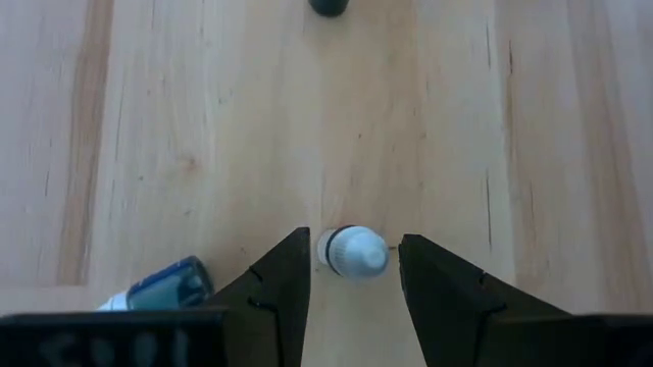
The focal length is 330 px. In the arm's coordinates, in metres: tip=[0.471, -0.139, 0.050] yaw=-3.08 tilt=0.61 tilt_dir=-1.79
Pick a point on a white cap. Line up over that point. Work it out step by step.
White cap: at (356, 251)
Going straight down, the gripper lands at: (359, 244)
Error right in the picture ≈ -0.003 m
Error up in the picture ≈ -0.003 m
Picture right, in the arm's axes = (cos(yaw), sin(yaw)) = (cos(-3.08), sin(-3.08)) = (-0.998, -0.062)
Picture up, in the arm's axes = (-sin(yaw), cos(yaw)) = (0.062, -0.998)
Move = error right · picture right + error up · picture up = -0.003 · (-0.998, -0.062) + (-0.003) · (0.062, -0.998) = (0.003, 0.003) m
Goal = tip + move = (0.471, -0.139) + (0.003, 0.003) = (0.474, -0.136) m
Length of the move = √(0.003² + 0.003²) = 0.004 m
Lined up before moving (within 0.02 m)? 0.004 < 0.02, so yes
